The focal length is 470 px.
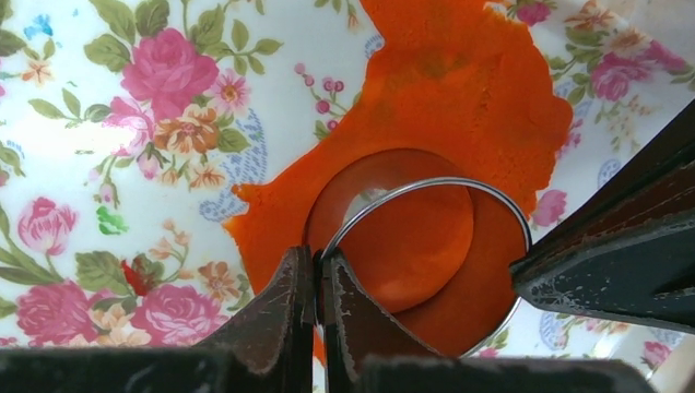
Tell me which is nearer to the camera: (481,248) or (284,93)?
(284,93)

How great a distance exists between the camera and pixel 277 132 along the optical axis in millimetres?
151

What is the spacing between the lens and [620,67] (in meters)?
0.170

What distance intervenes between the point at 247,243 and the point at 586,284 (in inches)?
4.12

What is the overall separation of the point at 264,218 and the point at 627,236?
0.105 m

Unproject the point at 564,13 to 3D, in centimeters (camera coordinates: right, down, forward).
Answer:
(6.9, -5.8, 15.1)

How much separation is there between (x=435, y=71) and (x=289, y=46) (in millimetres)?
48

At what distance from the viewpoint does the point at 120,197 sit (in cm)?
14.7

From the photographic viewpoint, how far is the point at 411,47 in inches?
5.90

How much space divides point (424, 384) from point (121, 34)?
132mm

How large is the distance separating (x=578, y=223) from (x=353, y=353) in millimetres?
89

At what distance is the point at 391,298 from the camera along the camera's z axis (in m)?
0.179

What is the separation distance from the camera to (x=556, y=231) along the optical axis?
0.464ft

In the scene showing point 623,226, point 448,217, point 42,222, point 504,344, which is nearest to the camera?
point 623,226

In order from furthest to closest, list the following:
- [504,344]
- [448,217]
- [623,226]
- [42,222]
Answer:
1. [504,344]
2. [448,217]
3. [42,222]
4. [623,226]

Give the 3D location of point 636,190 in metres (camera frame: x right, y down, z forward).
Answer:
(0.073, -0.002, 0.122)

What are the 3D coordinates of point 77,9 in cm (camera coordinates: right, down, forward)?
(-7.4, -5.1, 12.4)

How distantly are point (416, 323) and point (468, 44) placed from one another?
0.325 feet

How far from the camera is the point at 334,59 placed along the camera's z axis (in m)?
0.147

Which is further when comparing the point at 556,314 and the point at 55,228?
the point at 556,314

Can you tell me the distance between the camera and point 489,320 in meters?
0.158

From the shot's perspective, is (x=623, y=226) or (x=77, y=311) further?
(x=77, y=311)

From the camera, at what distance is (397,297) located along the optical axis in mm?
179
